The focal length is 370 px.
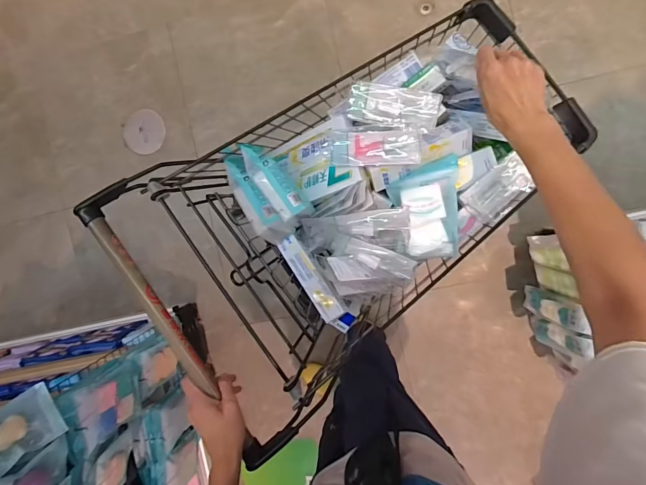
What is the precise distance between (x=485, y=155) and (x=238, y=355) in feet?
3.782

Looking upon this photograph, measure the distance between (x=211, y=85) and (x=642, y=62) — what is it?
4.682 feet

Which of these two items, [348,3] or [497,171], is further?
[348,3]

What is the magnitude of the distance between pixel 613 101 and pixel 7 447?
181.1cm

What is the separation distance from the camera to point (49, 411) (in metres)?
0.661

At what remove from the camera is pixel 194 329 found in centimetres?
142.7

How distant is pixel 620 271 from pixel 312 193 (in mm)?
464

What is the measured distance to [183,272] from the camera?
4.502 feet

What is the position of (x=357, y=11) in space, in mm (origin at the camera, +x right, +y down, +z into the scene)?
(115, -808, 1272)

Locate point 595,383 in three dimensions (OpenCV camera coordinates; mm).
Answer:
(206, 106, 309)

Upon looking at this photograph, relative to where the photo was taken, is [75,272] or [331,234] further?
[75,272]

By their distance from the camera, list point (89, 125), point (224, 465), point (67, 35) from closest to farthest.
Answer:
point (224, 465), point (67, 35), point (89, 125)

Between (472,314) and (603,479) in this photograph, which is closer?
(603,479)

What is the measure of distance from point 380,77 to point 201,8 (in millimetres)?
982

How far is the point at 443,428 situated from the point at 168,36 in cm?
171.8

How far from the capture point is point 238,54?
1299mm

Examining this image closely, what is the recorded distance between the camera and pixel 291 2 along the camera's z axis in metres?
1.254

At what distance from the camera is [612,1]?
1.266 metres

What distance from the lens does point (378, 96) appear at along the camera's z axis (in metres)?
0.634

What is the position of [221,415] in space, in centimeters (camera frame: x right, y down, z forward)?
(-14.4, 23.8, 52.0)

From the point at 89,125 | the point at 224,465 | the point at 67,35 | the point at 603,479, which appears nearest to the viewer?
the point at 603,479

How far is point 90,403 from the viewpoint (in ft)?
2.427

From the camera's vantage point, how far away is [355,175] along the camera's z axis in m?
0.657
